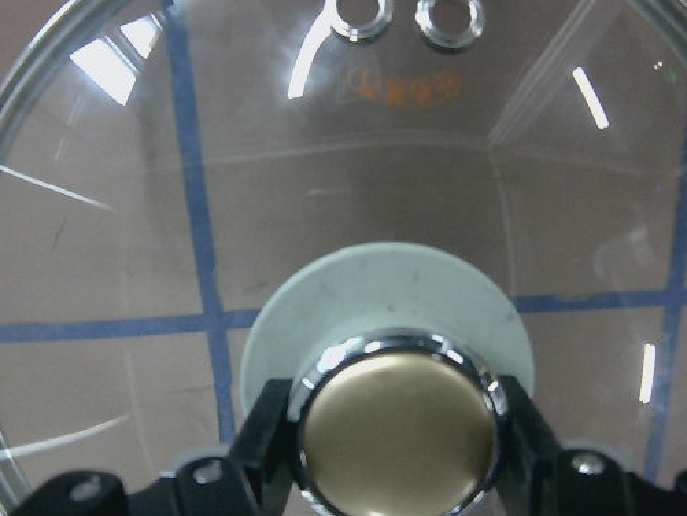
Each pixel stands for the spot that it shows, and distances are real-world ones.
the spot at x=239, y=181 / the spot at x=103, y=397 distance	140mm.
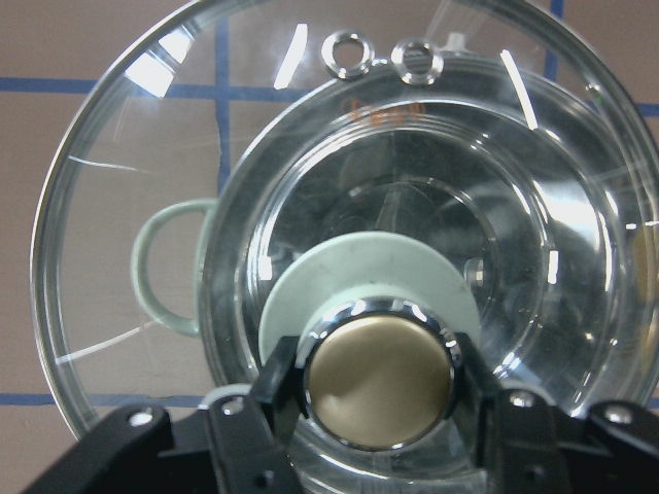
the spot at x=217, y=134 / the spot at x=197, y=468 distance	299mm.
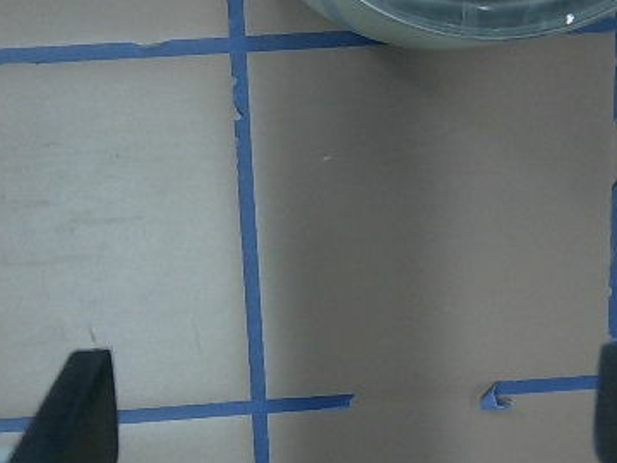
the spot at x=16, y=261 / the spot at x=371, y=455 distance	267mm.
